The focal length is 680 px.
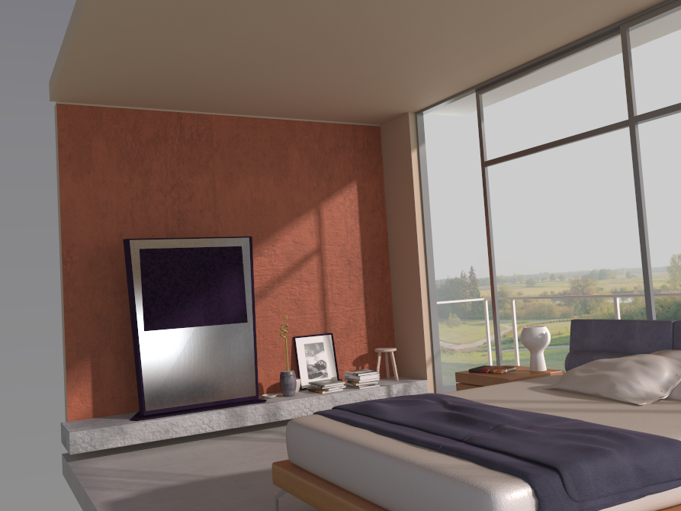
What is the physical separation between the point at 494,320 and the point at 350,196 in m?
2.18

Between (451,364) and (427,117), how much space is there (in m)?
8.84

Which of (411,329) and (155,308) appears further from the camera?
(411,329)

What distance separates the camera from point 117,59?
5.19 meters

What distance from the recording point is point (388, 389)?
22.8 ft

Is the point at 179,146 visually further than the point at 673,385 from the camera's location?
Yes

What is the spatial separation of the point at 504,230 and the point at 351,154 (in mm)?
16926

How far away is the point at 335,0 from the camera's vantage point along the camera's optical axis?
436 cm

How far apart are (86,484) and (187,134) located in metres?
3.40

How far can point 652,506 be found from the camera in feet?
8.97

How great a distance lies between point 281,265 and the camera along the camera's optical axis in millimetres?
7118

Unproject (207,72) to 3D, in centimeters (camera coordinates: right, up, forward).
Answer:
(-111, 153, 560)

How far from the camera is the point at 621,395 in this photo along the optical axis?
3.78m

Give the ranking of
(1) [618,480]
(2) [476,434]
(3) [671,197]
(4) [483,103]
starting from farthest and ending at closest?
1. (3) [671,197]
2. (4) [483,103]
3. (2) [476,434]
4. (1) [618,480]

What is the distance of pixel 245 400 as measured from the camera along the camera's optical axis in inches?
249

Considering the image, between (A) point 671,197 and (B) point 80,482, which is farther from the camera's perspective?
(A) point 671,197

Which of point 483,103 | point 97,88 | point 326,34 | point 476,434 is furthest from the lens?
point 483,103

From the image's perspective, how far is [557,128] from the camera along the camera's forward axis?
76.7 feet

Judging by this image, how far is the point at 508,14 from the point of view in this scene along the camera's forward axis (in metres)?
4.76

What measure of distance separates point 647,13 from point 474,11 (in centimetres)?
128

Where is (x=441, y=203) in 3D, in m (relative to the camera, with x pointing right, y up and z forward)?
(3.59, 1.86, 24.05)

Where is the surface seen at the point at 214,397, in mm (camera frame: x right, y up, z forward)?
(-1144, -1293, 6177)

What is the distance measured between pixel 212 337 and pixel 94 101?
2.44 metres
